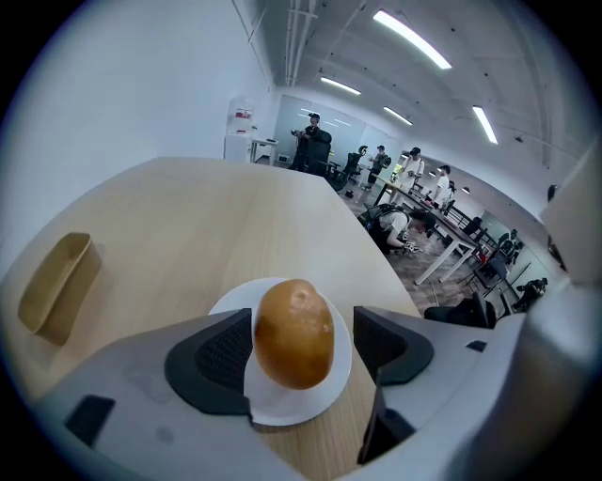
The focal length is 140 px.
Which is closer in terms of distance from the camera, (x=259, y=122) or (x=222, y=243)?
(x=222, y=243)

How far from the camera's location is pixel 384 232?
4.717ft

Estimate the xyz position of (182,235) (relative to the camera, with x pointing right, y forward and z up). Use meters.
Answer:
(-0.203, 0.200, 0.008)

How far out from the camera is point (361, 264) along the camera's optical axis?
0.261 meters

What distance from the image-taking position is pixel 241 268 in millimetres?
190

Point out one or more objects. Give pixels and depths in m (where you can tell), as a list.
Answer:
- small white plate [236, 300]: 0.133 m
- brown potato [293, 333]

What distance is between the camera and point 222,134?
1253 mm

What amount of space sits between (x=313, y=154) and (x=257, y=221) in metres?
2.001

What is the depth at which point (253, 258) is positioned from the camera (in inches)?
8.26

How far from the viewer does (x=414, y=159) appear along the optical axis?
7.367 ft

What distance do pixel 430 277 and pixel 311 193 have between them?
2.077 m

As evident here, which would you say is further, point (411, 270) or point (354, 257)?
point (411, 270)

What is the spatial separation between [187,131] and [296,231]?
3.830 ft

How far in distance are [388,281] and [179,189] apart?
1.839ft

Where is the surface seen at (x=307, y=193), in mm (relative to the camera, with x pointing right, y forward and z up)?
(17, 494, 165)

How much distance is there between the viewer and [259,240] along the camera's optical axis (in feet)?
0.800

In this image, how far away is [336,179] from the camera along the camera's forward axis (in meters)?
2.179

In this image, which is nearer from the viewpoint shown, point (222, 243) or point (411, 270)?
point (222, 243)
